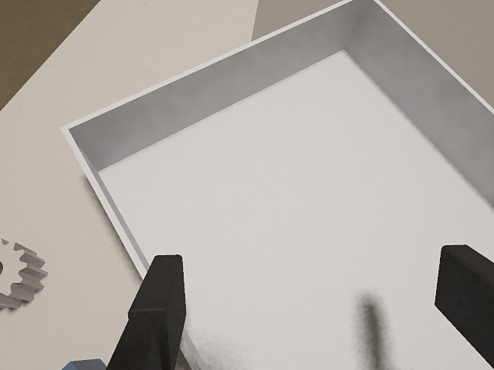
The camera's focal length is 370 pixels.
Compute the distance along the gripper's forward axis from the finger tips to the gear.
1.6 in.
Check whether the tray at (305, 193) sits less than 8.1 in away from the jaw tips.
Yep.
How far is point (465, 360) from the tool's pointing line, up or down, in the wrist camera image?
2.6 in down.
